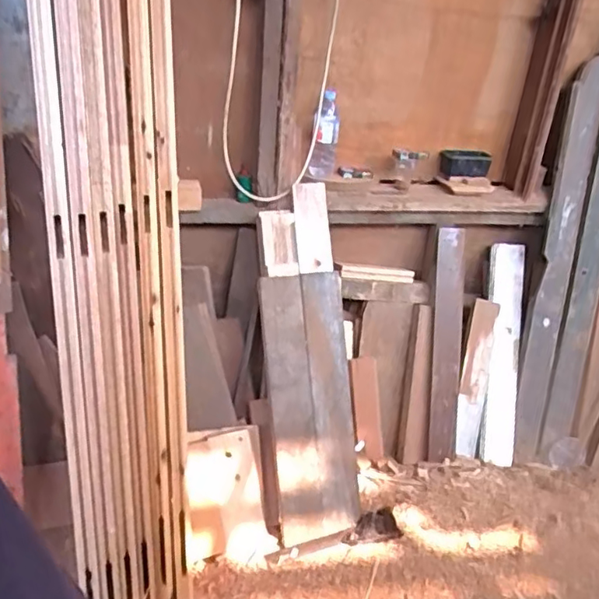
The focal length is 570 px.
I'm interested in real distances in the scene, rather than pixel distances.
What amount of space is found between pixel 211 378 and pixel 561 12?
129.3 centimetres

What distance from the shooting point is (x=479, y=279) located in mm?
1862

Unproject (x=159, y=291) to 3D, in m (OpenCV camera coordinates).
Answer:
(-0.286, -0.017, 1.164)

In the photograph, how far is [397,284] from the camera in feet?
5.755

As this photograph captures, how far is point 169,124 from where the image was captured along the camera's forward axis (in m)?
1.153

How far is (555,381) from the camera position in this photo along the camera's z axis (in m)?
1.784

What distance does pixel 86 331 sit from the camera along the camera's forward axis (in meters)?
1.076

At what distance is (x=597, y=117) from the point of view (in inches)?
63.58

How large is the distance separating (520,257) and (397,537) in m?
0.920

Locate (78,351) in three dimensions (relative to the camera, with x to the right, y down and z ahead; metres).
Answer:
(-0.417, 0.098, 1.078)

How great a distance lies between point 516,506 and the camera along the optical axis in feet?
5.058

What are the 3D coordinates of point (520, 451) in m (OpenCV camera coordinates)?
(0.699, 0.480, 1.805)

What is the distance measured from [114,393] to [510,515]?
42.31 inches

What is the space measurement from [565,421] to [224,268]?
1155mm

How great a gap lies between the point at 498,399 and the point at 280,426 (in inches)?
31.86

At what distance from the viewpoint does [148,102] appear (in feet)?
3.667

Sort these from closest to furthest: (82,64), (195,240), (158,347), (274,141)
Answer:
1. (82,64)
2. (158,347)
3. (274,141)
4. (195,240)

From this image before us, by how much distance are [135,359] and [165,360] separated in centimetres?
7.9

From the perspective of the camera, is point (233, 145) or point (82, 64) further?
point (233, 145)

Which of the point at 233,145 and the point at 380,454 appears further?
the point at 380,454

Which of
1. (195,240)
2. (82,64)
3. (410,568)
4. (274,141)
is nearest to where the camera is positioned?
(82,64)

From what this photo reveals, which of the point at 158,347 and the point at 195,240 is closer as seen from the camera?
the point at 158,347

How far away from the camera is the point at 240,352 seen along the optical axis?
163.1cm
